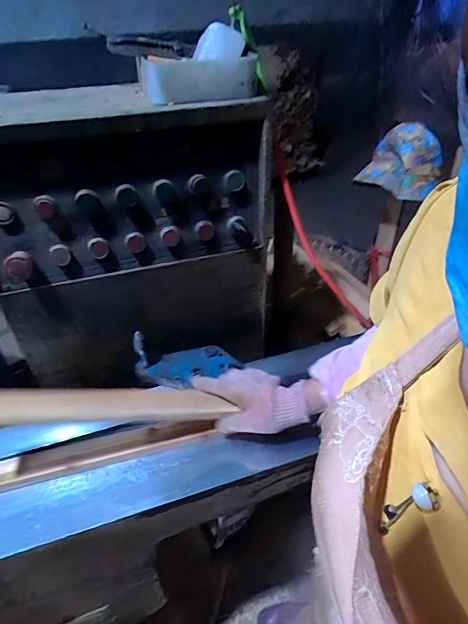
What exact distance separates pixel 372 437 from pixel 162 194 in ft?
1.469

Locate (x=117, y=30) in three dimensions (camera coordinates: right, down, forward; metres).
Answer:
(-0.140, -0.338, 0.463)

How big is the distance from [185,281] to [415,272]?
0.448 m

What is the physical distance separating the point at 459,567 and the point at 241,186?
53.2 centimetres

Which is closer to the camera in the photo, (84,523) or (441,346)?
(441,346)

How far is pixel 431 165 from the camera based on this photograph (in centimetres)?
102.6

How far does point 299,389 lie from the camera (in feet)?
1.892

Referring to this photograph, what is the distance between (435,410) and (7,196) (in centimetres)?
54.9

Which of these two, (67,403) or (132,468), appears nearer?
(67,403)

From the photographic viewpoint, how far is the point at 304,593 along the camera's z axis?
3.609 feet

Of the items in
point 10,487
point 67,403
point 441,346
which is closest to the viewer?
point 441,346

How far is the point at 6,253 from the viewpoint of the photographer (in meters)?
0.551

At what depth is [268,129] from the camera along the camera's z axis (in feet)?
1.830

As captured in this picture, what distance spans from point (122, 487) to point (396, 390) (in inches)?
18.30

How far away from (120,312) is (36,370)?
17.9cm

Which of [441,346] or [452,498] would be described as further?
[441,346]

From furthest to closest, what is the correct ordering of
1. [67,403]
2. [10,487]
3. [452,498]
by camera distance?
[10,487]
[67,403]
[452,498]

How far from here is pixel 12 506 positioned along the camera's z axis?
1.811ft

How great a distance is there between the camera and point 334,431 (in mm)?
308

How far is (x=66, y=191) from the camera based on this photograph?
20.70 inches

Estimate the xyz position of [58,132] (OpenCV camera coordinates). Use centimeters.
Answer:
(-21.6, -22.1, 47.4)

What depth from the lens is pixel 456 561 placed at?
0.650 feet

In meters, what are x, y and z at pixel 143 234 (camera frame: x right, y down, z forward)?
(-0.140, -0.119, 0.592)
